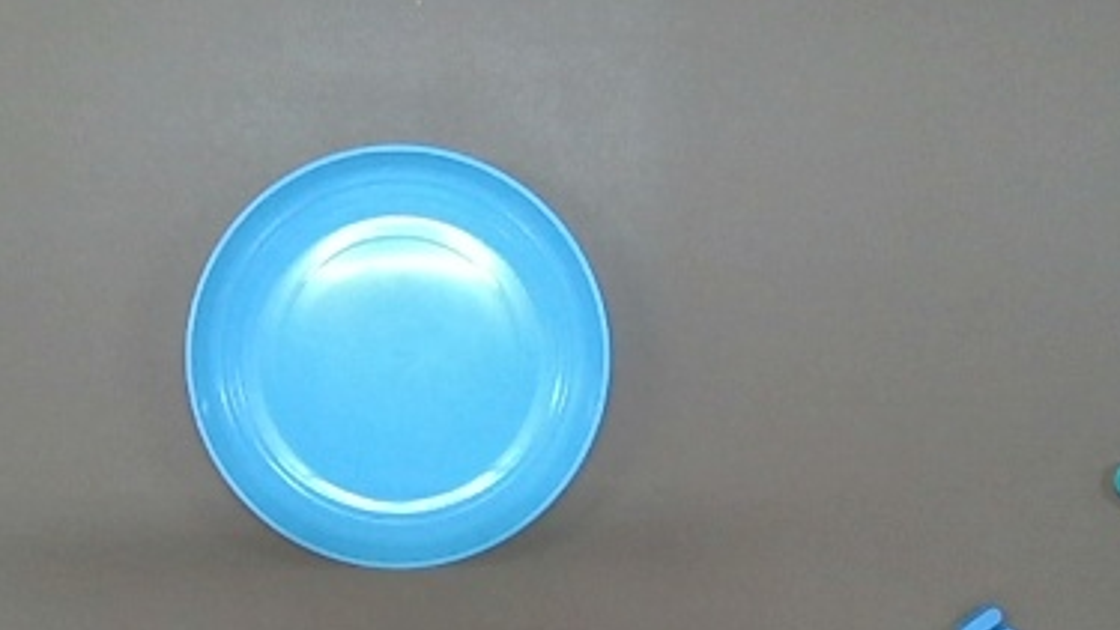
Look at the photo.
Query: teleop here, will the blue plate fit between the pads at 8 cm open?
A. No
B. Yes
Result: A.
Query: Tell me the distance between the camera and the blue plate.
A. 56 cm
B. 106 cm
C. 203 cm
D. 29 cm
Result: A.
